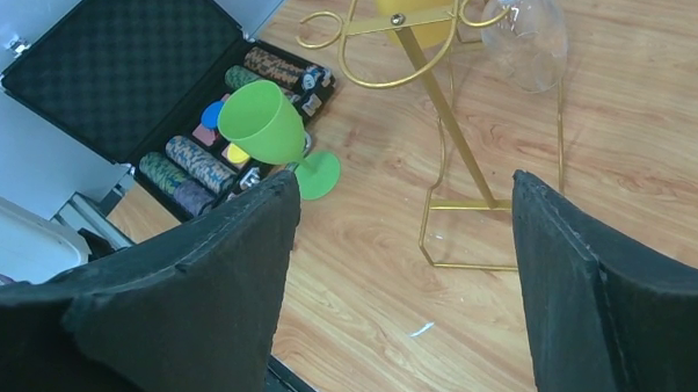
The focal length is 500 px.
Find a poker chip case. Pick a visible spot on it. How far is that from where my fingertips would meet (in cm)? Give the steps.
Where the fingertips would meet: at (399, 184), depth ≈ 14.9 cm
Poker chip case: at (118, 77), depth ≈ 76.6 cm
Forward = object depth - fingertip depth = 76.6 - 14.9 = 61.7 cm
Right of the fingertips ≈ -46.0 cm
Down from the fingertips ≈ -9.0 cm
Distance = √(forward² + right² + down²) = √(61.7² + (-46.0)² + (-9.0)²) = 77.5 cm
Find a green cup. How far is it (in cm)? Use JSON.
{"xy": [266, 131], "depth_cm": 54.9}
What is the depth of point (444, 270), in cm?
56.6
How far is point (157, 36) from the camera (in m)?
0.789
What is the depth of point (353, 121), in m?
0.732
